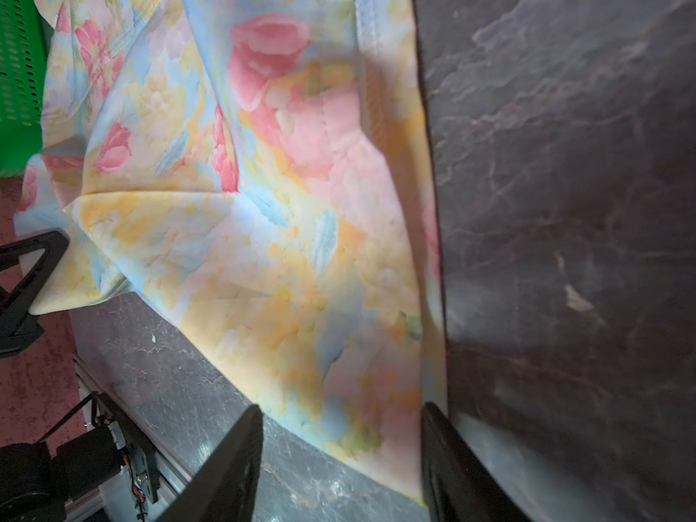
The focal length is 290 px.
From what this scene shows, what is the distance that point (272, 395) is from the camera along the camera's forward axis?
0.359 feet

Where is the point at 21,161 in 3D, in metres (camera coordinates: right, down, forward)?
(-0.402, -0.115, 0.342)

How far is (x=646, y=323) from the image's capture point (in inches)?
2.91

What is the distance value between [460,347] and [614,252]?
49mm

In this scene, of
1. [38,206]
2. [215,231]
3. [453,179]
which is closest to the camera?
[453,179]

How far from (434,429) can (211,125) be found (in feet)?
0.528

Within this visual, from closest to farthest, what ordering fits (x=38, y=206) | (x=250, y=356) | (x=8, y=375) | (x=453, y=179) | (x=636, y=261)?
1. (x=636, y=261)
2. (x=453, y=179)
3. (x=250, y=356)
4. (x=38, y=206)
5. (x=8, y=375)

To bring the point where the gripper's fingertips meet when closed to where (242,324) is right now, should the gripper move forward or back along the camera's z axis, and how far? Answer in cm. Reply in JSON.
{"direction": "forward", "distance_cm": 2.6}

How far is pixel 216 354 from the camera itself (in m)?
0.122

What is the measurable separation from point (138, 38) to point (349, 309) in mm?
207

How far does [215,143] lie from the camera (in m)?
0.150

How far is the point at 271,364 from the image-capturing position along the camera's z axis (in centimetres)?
11.3

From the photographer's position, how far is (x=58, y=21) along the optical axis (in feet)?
0.827

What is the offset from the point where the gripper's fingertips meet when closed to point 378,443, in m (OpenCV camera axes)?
(0.014, 0.007, 0.001)

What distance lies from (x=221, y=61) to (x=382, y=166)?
0.224 ft

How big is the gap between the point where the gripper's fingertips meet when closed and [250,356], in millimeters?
42

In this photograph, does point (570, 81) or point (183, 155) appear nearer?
point (570, 81)

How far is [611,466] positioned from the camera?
0.083m

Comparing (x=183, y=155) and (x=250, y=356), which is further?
(x=183, y=155)

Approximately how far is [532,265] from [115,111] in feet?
0.795

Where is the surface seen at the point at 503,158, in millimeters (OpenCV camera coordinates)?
(44, -27, 85)

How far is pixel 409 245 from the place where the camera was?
9.7 centimetres

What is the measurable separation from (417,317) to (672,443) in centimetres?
6.5

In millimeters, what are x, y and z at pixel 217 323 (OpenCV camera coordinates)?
(-56, 25, 124)

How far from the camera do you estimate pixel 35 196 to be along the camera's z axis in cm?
24.3

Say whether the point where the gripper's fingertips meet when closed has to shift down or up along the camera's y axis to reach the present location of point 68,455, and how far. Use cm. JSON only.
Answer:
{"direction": "down", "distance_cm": 15.8}
